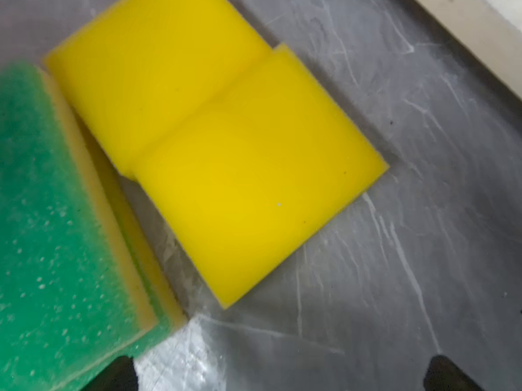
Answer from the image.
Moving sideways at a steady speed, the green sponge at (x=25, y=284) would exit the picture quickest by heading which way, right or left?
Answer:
Left
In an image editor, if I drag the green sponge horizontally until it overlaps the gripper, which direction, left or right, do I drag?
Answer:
Right
